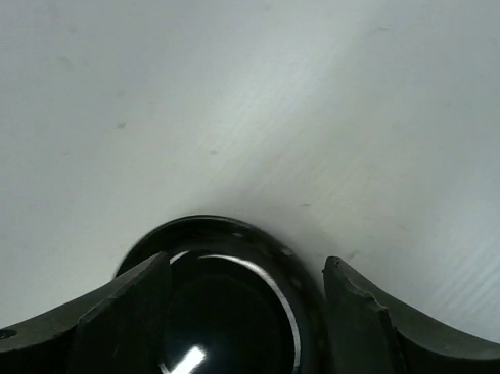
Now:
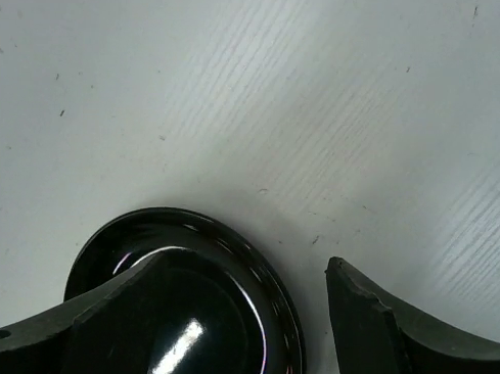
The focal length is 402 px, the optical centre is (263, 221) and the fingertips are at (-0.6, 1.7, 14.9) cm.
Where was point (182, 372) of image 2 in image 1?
out of view
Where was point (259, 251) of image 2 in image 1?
[299, 262]
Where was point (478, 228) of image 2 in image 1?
out of view
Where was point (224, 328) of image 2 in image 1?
[258, 333]
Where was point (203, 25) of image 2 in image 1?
[262, 54]
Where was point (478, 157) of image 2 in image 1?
out of view
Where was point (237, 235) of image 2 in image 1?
[279, 245]
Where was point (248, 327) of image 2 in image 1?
[283, 333]
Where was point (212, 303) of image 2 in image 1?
[249, 309]
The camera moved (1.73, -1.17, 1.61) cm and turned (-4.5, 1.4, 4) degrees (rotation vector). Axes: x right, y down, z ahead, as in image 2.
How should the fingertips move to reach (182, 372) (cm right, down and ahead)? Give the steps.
Match in image 1: out of view, so can't triangulate
Depth ≈ 23.0 cm
Right of the camera = (x - centre x) · depth / focal length = (182 - 263) · 23.0 / 402 = -4.6 cm
Down from the camera = (y - centre y) · depth / focal length = (372 - 221) · 23.0 / 402 = 8.6 cm
From the fingertips = (right, down, depth) - fingertips = (-4.6, 8.6, 23.0) - (-0.6, 1.7, 14.9) = (-4.0, 6.9, 8.1) cm
If I closed now, would that point be between the fingertips? no
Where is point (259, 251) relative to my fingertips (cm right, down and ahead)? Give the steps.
Match in image 1: (299, 262)
Lens distortion: small
With the camera's turn undone = (299, 262) rotated by (4.5, -1.4, -4) degrees = (291, 228)
Shift in x = 291 - 259 = 32 px
Pixels from centre = 291 - 263 = 28 px
Depth = (focal length · move right - pixels from centre · move ahead) / shift = (402 · 1.73 - 28 · 1.61) / 32 = (695.46 - 45.08) / 32 = 650.38 / 32 = 20.3 cm
Right of the camera = (x - centre x) · depth / focal length = (259 - 263) · 20.3 / 402 = -0.2 cm
Down from the camera = (y - centre y) · depth / focal length = (251 - 221) · 20.3 / 402 = 1.5 cm
From the fingertips = (right, down, depth) - fingertips = (-0.2, 1.5, 20.3) - (-0.6, 1.7, 14.9) = (0.4, -0.2, 5.4) cm
If I closed now, would that point be between the fingertips? no
